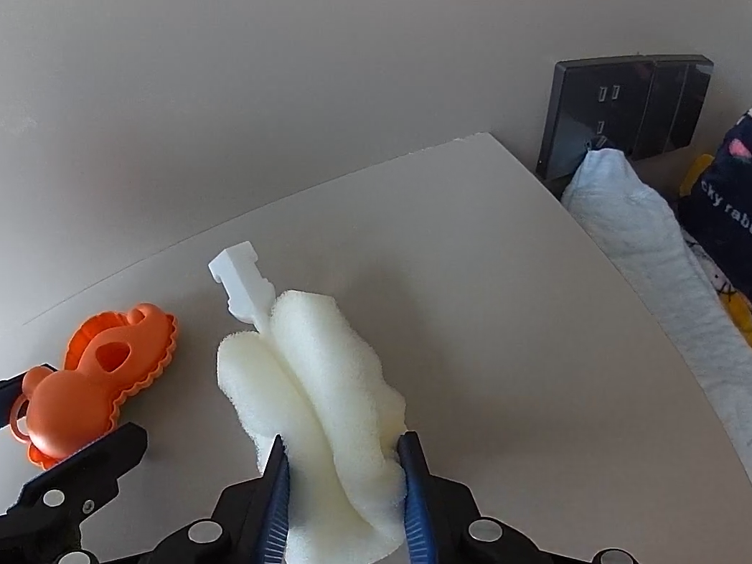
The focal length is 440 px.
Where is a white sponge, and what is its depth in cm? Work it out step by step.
Location: (301, 379)
Endpoints: (257, 455), (403, 399)
Size in pixels = √((403 − 257)² + (455 − 399)²) = 156 px
True size ≈ 4.2 cm
Distance from the camera = focal length × true size / size in pixels = 440 × 4.2 / 156 = 11.8 cm
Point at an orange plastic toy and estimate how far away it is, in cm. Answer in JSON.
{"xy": [117, 353], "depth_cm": 15.0}
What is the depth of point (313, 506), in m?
0.10
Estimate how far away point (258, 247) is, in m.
0.19
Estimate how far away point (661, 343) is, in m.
0.14
